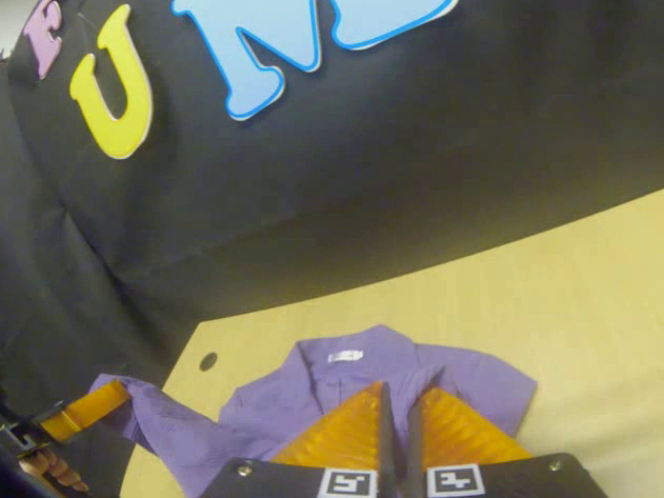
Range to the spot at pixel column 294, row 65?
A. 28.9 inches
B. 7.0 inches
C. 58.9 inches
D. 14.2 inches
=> D
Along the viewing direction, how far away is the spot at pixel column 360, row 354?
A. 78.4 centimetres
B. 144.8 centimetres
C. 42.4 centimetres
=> C
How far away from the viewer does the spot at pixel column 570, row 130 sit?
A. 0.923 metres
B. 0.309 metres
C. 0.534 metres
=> B
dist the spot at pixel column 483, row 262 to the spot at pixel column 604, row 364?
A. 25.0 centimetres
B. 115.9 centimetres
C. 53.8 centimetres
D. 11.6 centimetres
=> A
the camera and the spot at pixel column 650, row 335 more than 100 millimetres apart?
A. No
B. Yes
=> B
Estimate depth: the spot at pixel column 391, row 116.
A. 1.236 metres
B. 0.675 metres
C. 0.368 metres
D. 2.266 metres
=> C
